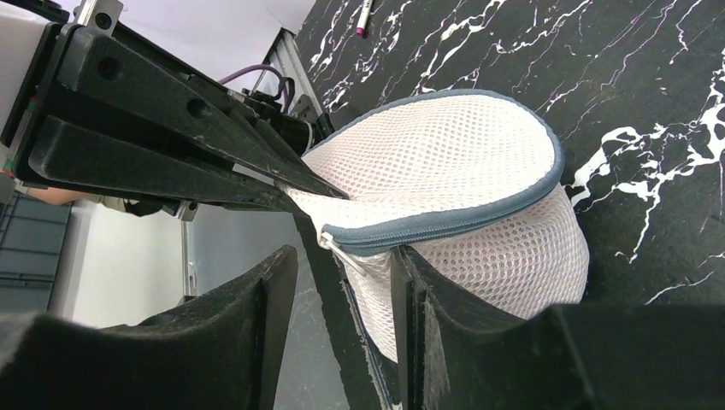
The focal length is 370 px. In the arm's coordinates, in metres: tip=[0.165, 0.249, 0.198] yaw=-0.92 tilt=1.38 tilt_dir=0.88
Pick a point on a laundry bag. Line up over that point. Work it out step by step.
Laundry bag: pixel (444, 164)
Spot straight below the gripper: (354, 254)
Error right in the image ≈ 0.021 m
Error up in the image ≈ 0.049 m
Image right, in the arm's axes = (cos(yaw), sin(yaw)) = (cos(-0.92), sin(-0.92)) = (0.606, -0.796)
Image up, in the arm's axes = (-sin(yaw), cos(yaw)) = (0.796, 0.606)
Move = error right * image right + error up * image up = 0.021 * (0.606, -0.796) + 0.049 * (0.796, 0.606) = (0.052, 0.013) m
Goal = tip + move = (0.165, 0.249) + (0.052, 0.013) = (0.217, 0.262) m
Length of the move = sqrt(0.052^2 + 0.013^2) = 0.054 m
Lined up before the move (within 0.02 m)? 0.054 >= 0.02, so no
